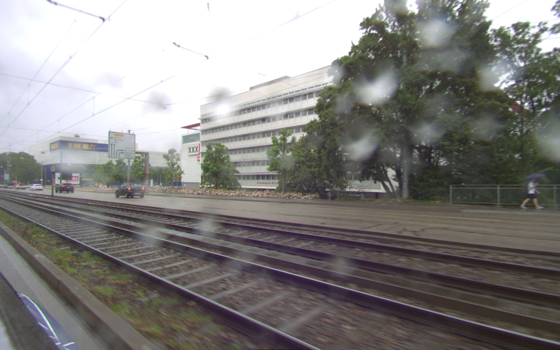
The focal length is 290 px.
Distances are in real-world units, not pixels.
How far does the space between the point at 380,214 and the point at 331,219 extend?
3.26 m

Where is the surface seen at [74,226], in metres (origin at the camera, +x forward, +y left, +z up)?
(10.81, 7.46, -1.90)

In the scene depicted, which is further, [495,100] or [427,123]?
[427,123]

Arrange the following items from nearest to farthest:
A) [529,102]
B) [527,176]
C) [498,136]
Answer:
1. [527,176]
2. [498,136]
3. [529,102]

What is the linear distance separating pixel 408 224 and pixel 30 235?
11.7 m

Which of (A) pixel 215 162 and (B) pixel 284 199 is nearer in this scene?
(B) pixel 284 199

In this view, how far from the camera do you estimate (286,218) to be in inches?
468

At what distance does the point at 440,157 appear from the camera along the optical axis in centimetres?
2228

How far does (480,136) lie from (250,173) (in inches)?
2378

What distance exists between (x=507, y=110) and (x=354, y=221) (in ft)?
45.9

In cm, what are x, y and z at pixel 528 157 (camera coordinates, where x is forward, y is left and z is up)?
(1914, -1660, 104)

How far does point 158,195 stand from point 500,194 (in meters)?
34.6

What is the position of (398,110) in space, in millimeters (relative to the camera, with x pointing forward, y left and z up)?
(19415, -8215, 4152)

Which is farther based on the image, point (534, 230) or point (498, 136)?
point (498, 136)

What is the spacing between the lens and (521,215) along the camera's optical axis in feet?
43.4

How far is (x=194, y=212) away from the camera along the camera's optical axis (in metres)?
13.6

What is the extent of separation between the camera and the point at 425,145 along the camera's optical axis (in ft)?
65.0

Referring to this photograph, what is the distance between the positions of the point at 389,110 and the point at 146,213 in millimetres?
15985

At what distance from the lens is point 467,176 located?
18049 mm

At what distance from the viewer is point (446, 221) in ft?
35.1

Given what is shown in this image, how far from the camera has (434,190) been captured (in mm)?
19448

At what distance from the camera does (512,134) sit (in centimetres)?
1951

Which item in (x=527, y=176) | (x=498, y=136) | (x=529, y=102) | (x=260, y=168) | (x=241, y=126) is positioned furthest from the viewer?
(x=241, y=126)
